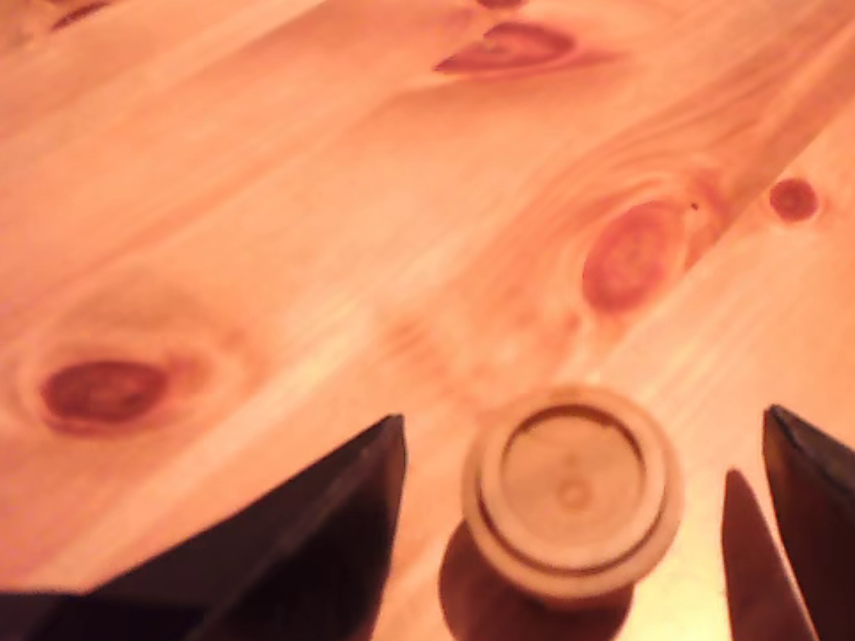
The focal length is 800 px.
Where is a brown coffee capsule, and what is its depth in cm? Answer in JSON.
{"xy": [572, 477], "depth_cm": 11.0}
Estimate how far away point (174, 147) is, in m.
0.192
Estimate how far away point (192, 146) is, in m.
0.193
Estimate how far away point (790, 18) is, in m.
0.226
